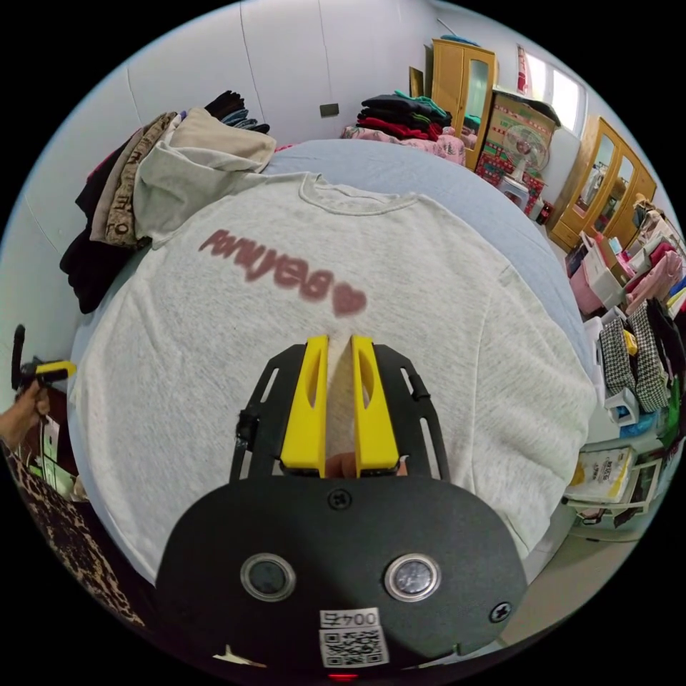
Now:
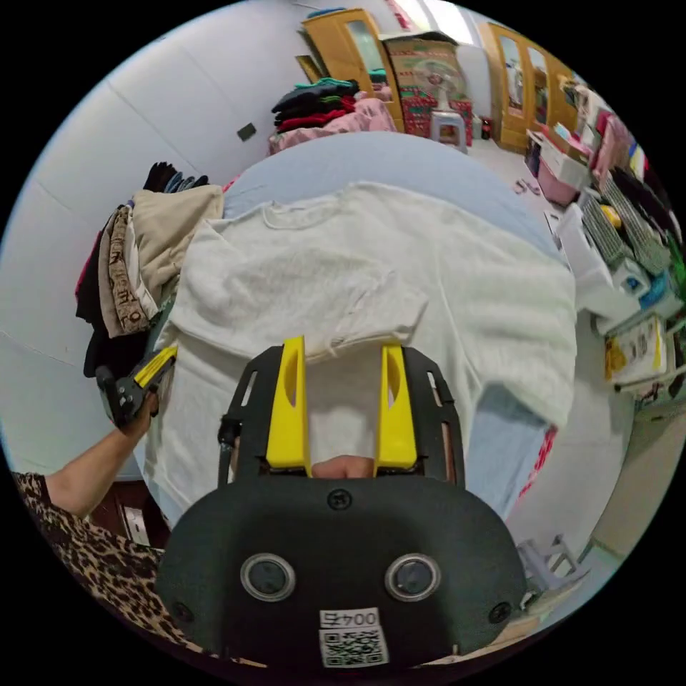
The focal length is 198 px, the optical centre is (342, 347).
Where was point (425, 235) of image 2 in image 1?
[476, 285]
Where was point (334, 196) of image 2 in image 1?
[386, 197]
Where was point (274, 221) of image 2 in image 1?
[310, 193]
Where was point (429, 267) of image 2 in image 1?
[470, 326]
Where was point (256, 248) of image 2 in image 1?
[275, 212]
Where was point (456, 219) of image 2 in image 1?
[512, 284]
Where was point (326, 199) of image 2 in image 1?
[377, 197]
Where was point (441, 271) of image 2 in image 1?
[482, 337]
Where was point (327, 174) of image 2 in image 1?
[389, 176]
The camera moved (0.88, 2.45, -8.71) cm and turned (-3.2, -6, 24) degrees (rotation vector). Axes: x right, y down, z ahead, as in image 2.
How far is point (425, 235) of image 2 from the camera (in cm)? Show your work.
Same point in image 1: (476, 285)
Lens distortion: too large to triangulate
Depth by eye ~ 27.9 cm
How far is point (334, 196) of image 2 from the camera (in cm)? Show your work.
Same point in image 1: (386, 197)
Lens distortion: too large to triangulate
Depth by eye ~ 38.5 cm
